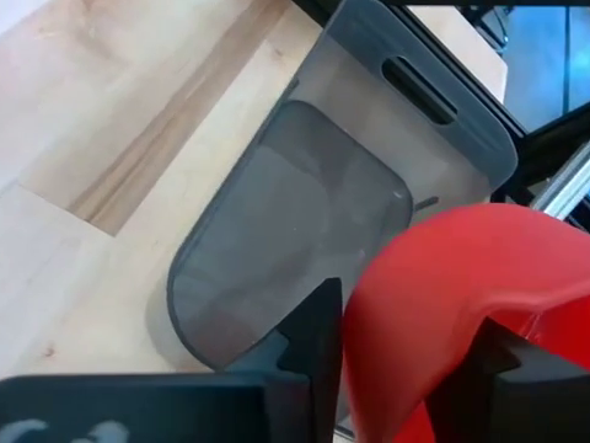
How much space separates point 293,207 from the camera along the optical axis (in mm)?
237

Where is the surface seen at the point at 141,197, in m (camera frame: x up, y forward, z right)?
(0.011, 0.198, -0.072)

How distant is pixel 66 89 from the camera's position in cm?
19.7

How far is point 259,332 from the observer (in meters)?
0.204

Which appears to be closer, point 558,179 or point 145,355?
point 145,355

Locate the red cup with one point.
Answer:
[530,283]

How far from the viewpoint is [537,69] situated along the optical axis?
2509 mm

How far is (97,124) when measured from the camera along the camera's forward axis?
19.9 centimetres

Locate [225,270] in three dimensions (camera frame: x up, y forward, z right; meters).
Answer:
(-0.025, 0.206, -0.034)

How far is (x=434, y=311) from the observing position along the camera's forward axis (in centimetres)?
8.0

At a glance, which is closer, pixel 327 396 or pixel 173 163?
pixel 327 396

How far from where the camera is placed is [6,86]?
185mm

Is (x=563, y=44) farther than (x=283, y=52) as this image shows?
Yes

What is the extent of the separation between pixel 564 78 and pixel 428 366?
11.252ft

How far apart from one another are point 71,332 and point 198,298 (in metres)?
0.052

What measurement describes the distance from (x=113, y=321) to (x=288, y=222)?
0.333 ft

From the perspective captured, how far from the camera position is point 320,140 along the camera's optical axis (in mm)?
265

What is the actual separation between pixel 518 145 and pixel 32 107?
0.340 m
